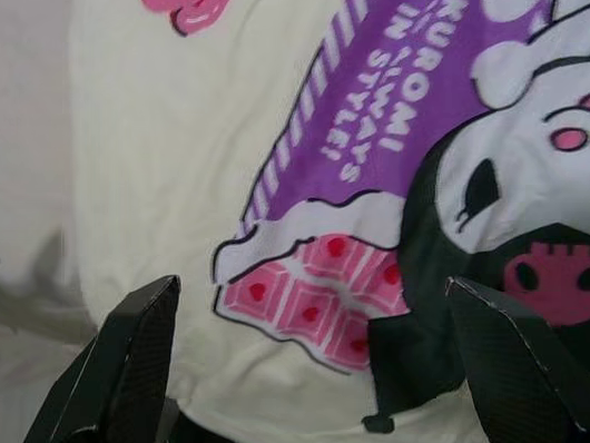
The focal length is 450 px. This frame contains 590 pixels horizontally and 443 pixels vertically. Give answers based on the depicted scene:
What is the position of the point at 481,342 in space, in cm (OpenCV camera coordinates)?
(3.9, 2.6, 9.7)

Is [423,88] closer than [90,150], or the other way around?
[423,88]

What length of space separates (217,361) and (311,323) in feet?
0.227

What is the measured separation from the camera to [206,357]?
25.7cm

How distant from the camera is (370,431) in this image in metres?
0.224

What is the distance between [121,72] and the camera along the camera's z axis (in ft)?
0.908

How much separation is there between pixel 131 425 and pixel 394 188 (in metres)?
0.148

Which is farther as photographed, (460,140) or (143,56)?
(143,56)

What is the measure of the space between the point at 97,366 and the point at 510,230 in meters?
0.159

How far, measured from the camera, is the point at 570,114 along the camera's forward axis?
0.165 m

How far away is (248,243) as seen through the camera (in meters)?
0.227

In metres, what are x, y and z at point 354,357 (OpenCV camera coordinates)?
(0.028, 0.065, 0.216)

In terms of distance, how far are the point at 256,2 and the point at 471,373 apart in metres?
0.206

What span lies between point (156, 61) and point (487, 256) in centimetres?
20.6

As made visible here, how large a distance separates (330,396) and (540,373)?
0.167 metres

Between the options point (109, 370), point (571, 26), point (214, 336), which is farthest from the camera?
point (214, 336)

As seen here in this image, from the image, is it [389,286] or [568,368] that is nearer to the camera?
[568,368]

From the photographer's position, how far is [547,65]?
6.61 inches

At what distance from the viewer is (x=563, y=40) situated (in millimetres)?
166

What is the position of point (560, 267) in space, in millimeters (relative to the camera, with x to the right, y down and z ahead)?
(98, 17, 172)

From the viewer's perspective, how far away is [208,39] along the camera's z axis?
0.245 meters

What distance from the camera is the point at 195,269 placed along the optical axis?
245mm

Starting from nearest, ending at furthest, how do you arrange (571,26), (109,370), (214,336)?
1. (109,370)
2. (571,26)
3. (214,336)
